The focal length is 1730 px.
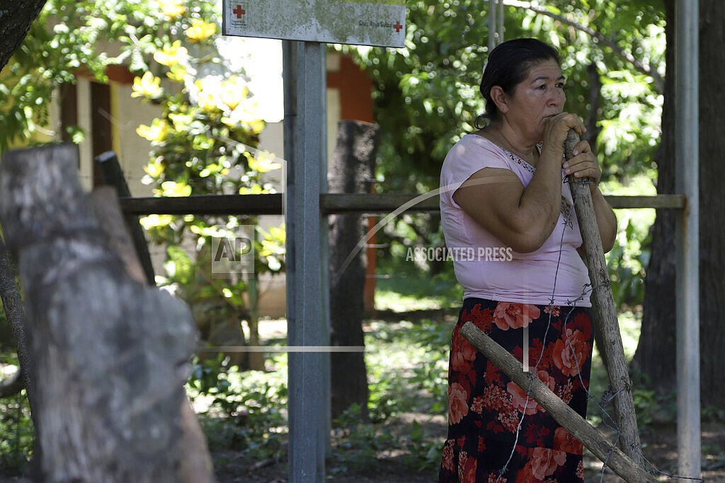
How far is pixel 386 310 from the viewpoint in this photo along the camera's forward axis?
13500mm

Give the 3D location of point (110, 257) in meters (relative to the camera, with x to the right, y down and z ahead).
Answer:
(-0.29, 0.02, 2.00)

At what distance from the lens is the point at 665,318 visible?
9.16m

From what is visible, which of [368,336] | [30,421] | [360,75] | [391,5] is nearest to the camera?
[391,5]

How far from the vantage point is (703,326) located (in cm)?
859

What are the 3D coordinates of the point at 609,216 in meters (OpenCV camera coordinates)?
(0.65, -0.07, 4.55)

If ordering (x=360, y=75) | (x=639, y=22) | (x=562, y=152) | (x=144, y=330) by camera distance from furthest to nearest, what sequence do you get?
(x=360, y=75), (x=639, y=22), (x=562, y=152), (x=144, y=330)

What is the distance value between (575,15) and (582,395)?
21.7 ft

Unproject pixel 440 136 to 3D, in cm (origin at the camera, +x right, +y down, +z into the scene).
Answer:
(81, -109, 1778)

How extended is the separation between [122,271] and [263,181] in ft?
23.3

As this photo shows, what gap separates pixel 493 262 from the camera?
4.27 meters

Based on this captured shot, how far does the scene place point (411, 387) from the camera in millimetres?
10789

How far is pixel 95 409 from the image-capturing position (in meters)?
1.93

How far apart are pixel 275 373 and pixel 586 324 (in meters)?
5.65

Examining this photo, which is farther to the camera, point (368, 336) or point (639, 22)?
point (368, 336)

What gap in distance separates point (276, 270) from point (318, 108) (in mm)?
4620

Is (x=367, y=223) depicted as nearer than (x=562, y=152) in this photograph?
No

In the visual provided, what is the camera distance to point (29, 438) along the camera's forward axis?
24.3ft

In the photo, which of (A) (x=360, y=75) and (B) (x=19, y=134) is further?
(A) (x=360, y=75)

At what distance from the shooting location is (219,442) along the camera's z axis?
8.33m

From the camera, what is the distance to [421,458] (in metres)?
7.70

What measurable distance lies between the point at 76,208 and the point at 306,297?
3.03 metres

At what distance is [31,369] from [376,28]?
148 cm
